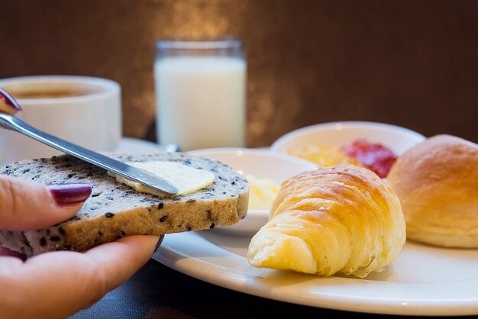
**Question:** wondering how long the white dish at x=348, y=135 is
A: 0.113 m B: 0.072 m
**Answer:** A

**Question:** how long the bowl of jam at x=350, y=144 in real life
A: 0.316 m B: 0.107 m C: 0.184 m
**Answer:** B

**Question:** Which is nearer to us in this shot, the glass of milk at x=201, y=93 or the pat of butter at x=171, y=175?
A: the glass of milk B: the pat of butter
**Answer:** B

